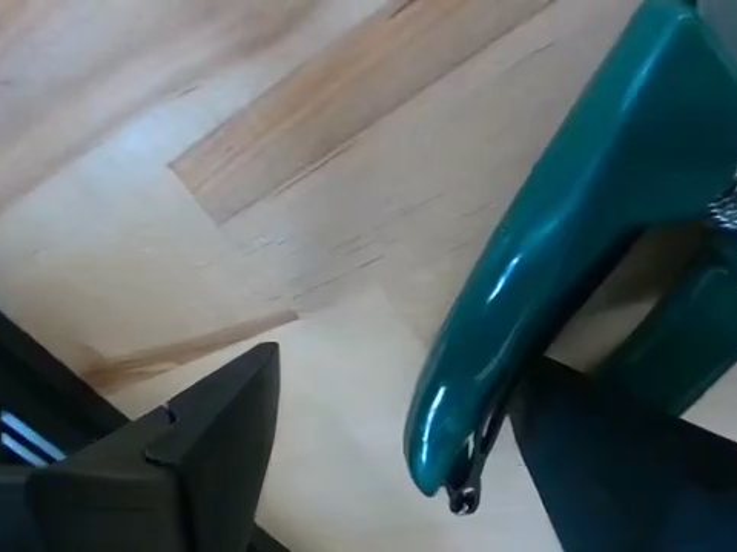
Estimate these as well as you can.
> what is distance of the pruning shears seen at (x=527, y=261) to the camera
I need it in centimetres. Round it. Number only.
7
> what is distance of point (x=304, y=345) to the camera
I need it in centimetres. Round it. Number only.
11
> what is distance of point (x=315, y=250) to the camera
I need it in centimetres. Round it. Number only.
9
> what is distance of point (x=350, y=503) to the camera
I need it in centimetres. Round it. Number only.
15
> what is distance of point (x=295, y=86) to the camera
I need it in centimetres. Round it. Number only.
8
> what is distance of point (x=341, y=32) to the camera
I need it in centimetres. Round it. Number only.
7
